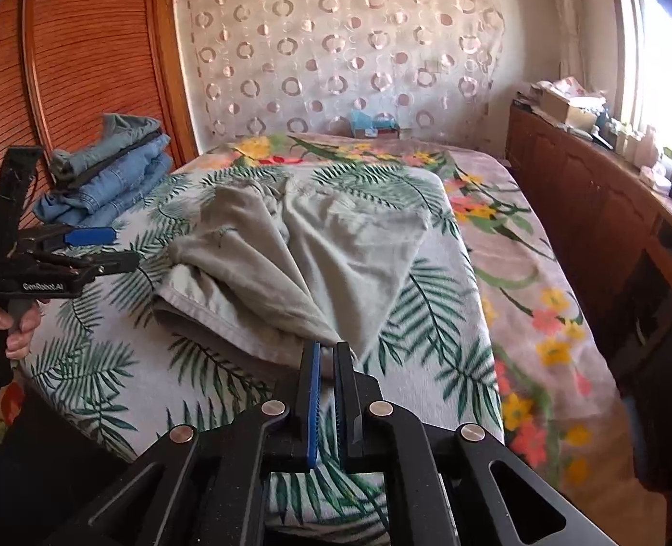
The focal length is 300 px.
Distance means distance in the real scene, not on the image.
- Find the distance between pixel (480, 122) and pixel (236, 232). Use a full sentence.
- distance from pixel (480, 122) to pixel (236, 232) is roughly 81.0 inches
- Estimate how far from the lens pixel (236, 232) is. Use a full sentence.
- Looking through the camera, pixel (236, 232) is about 11.2 inches away.
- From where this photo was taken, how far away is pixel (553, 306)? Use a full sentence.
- Seen from the camera, pixel (553, 306) lies at a depth of 21.4 inches.
